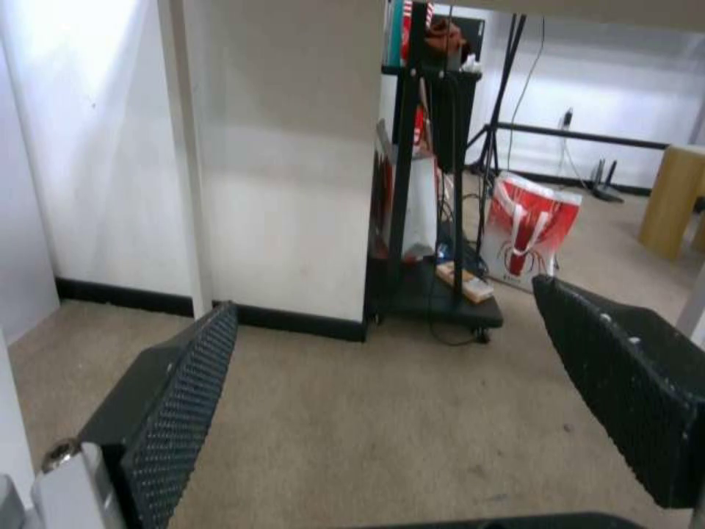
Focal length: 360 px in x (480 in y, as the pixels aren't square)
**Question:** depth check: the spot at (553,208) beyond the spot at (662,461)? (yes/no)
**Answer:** yes

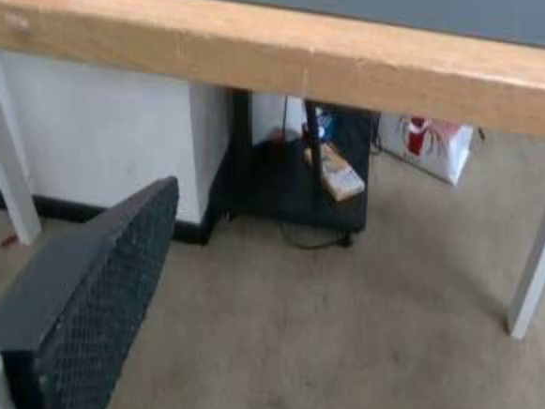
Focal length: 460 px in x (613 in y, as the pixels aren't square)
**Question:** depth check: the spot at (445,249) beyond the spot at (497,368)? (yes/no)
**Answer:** yes

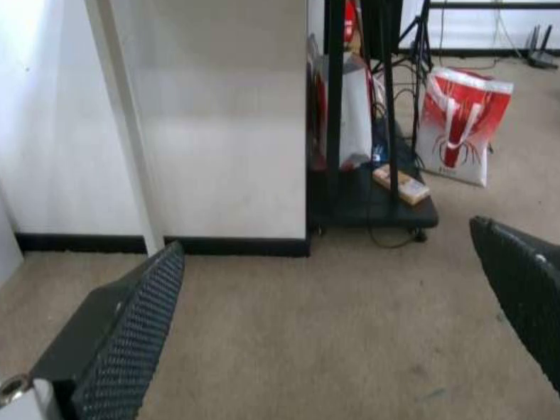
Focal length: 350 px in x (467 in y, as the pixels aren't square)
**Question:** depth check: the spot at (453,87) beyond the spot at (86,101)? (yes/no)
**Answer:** yes

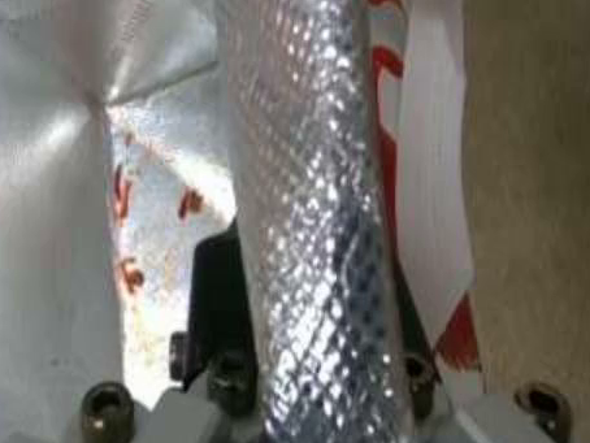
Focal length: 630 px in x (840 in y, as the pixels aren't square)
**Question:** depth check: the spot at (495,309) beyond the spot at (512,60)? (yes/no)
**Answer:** no

